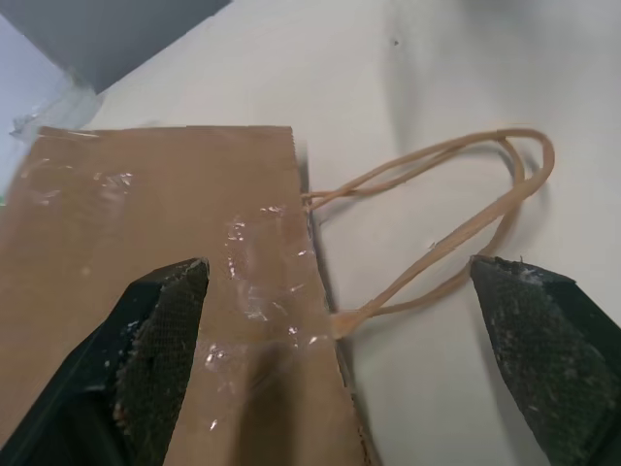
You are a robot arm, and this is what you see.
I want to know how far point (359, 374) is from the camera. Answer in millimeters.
130 millimeters
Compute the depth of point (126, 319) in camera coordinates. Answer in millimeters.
67 millimeters
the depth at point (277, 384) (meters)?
0.121 meters
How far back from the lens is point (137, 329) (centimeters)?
6.5 centimeters
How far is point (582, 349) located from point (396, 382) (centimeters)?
7.0 centimeters
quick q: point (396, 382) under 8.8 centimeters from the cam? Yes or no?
no
